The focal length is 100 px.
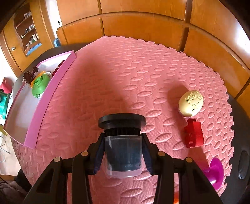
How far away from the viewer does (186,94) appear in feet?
0.470

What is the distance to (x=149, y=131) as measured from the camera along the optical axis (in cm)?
14.0

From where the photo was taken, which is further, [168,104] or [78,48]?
[78,48]

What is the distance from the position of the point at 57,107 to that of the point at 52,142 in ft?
0.241

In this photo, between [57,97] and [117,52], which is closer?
[57,97]

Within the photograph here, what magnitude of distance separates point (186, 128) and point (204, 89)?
0.148 metres

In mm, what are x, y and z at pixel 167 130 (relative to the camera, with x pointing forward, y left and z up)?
(139, -71, -33)

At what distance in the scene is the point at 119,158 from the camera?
8.1 centimetres

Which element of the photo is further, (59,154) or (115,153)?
(59,154)

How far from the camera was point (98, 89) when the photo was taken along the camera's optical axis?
0.185 meters

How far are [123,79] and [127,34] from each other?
309 mm

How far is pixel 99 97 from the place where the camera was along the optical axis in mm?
176

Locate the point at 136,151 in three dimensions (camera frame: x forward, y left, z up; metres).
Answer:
(0.086, -0.013, -0.040)

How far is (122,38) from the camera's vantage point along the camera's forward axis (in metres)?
0.334

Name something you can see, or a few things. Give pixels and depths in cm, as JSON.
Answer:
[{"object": "red block", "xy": [194, 135], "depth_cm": 10.3}, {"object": "black lid", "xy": [122, 121], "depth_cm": 9.3}, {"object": "gold egg", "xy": [190, 103], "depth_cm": 12.9}, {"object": "pink foam mat", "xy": [125, 78], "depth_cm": 19.9}]

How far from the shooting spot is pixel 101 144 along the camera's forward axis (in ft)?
0.301

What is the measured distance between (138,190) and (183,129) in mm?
120

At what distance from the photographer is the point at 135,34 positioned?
0.327m
